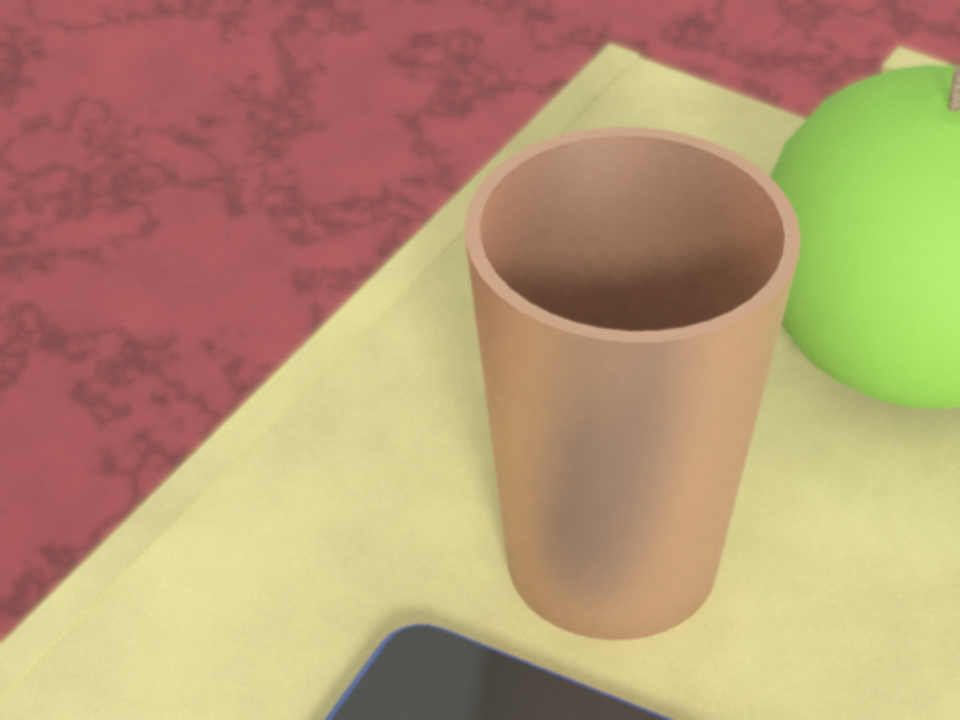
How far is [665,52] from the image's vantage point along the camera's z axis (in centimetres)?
259.5

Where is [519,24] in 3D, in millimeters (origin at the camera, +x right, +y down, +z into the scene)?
(39, -328, 2627)

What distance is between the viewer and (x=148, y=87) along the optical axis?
2.55 m

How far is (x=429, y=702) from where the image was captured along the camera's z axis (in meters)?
0.55

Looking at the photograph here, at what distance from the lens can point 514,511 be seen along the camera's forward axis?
21.89 inches

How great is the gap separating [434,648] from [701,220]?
10.4 centimetres

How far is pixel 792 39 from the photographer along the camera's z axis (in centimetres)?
261.2

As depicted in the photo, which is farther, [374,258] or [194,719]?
[374,258]

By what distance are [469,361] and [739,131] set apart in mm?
113

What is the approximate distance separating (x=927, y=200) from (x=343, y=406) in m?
0.14

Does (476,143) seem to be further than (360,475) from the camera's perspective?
Yes

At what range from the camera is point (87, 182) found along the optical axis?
2.44m

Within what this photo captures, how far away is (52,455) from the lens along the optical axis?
218.2 cm

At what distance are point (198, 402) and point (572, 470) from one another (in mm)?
1718

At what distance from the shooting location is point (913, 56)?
0.90 m

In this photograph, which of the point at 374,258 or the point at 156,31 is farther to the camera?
the point at 156,31

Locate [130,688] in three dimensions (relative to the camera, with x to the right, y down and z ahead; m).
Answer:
(-0.073, 0.068, 0.559)

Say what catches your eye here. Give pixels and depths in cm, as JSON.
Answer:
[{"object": "cup", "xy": [618, 406], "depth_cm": 51.2}]
